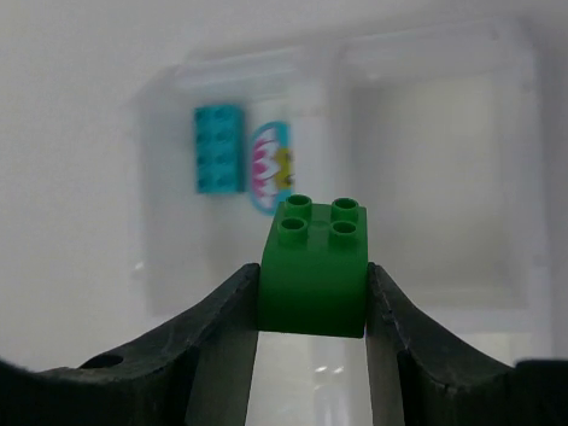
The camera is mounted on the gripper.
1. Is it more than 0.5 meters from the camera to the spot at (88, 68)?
no
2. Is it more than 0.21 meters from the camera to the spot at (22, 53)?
yes
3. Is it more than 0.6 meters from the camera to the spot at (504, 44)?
no
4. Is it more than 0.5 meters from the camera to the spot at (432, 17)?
no
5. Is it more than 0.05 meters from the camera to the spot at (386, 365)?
yes
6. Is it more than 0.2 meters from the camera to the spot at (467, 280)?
yes
